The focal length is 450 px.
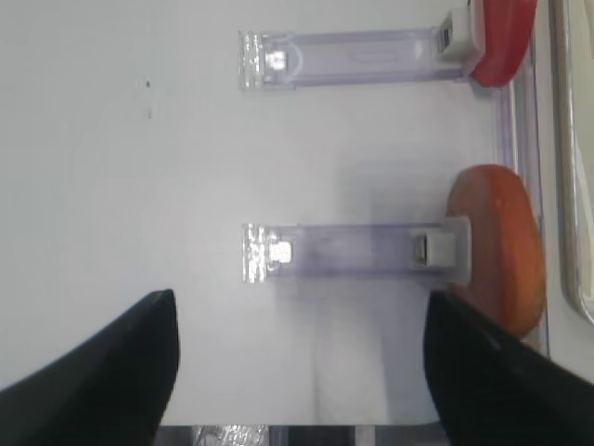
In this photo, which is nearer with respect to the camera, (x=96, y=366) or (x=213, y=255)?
(x=96, y=366)

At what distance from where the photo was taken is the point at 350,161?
30.1cm

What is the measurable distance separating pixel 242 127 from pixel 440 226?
14.6 cm

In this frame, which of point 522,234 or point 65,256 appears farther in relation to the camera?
point 65,256

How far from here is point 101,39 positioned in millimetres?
313

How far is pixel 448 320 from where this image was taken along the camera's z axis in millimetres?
101

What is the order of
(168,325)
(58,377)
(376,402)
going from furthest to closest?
(376,402)
(168,325)
(58,377)

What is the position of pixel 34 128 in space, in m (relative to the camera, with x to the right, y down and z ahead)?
(-0.178, -0.050, 0.310)

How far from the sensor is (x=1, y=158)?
0.309 meters

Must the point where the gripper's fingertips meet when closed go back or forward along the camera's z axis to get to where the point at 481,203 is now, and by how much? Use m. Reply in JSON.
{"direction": "forward", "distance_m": 0.103}

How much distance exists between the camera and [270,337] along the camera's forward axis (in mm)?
296

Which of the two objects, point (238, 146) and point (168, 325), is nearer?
point (168, 325)

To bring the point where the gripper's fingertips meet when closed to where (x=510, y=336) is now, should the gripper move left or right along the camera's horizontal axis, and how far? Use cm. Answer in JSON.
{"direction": "right", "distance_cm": 4.2}

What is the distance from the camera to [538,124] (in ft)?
0.968

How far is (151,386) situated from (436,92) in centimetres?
26.0

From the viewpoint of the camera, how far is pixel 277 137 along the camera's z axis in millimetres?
304

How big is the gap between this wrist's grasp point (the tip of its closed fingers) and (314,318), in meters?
0.181

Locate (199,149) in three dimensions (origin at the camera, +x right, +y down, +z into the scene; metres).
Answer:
(-0.066, -0.036, 0.305)

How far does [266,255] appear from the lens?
299 millimetres

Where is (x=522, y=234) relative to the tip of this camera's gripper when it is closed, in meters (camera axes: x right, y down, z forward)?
(0.098, -0.014, 0.080)

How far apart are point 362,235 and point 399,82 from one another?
0.343 feet

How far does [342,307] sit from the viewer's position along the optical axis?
0.968 ft

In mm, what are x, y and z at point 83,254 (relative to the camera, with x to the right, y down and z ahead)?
(-143, 34, 304)

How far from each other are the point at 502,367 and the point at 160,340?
7.2 centimetres

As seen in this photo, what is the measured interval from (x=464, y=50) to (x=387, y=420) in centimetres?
23.2

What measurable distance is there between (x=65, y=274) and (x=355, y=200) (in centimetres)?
19.8

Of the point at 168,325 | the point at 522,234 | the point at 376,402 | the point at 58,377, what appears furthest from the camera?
the point at 376,402
